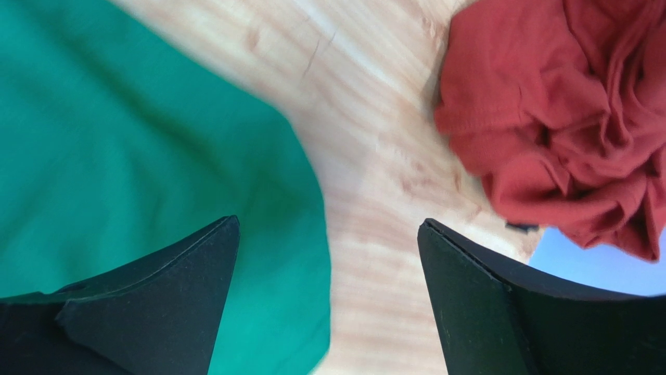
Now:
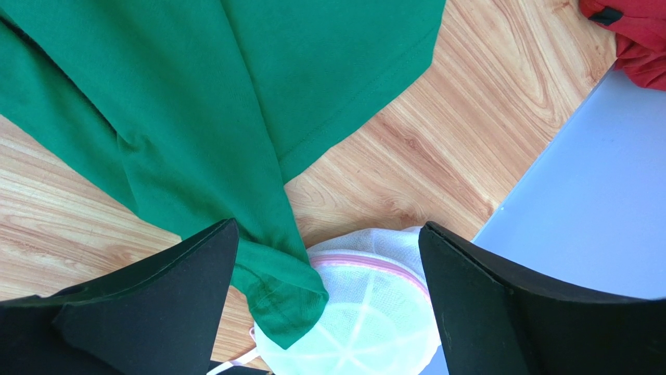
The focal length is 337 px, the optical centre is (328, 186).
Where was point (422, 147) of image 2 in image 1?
out of view
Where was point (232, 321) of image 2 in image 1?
out of view
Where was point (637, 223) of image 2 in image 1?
out of view
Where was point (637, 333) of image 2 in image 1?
on the gripper
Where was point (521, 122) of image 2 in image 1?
hidden
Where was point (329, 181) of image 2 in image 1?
out of view
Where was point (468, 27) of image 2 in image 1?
[369, 280]
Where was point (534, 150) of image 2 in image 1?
hidden
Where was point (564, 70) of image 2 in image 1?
hidden
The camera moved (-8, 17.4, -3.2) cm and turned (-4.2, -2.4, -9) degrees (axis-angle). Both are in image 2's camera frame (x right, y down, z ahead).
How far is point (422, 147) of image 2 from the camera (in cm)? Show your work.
Same point in image 1: out of view, so can't triangulate
Estimated depth ≈ 28.8 cm
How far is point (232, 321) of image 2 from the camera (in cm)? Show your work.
Same point in image 1: out of view, so can't triangulate
Estimated depth ≈ 28.9 cm
